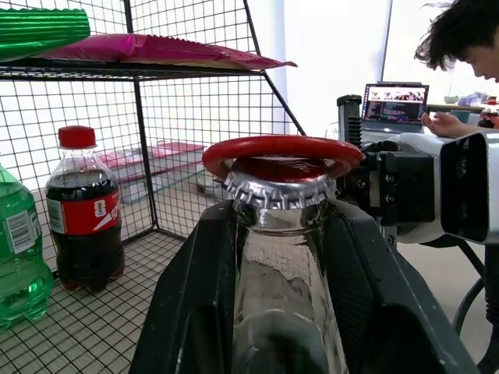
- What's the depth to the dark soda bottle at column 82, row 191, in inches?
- Approximately 10.9 inches.
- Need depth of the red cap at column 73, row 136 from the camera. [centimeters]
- It's roughly 25.9 centimeters from the lens.
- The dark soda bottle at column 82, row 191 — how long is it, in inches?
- I make the dark soda bottle at column 82, row 191 about 6.2 inches.
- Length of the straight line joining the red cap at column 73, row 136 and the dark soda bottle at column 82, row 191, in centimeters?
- ~5.0 centimeters
